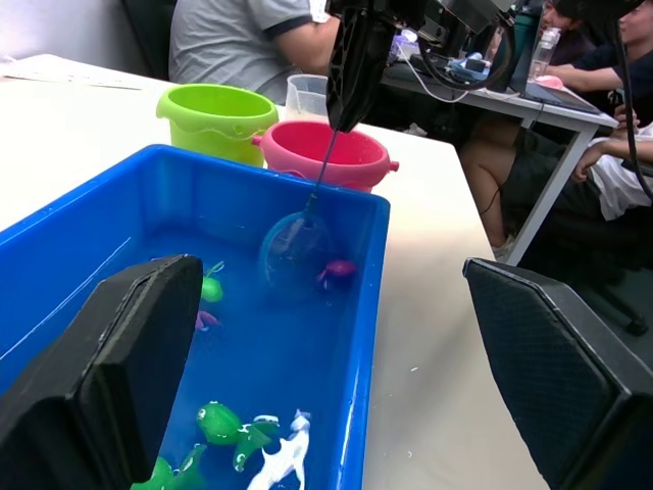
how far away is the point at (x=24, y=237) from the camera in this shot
around 19.6 cm

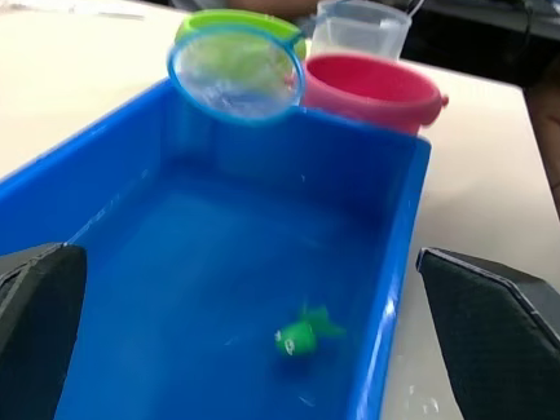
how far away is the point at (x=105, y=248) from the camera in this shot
around 29.0 cm

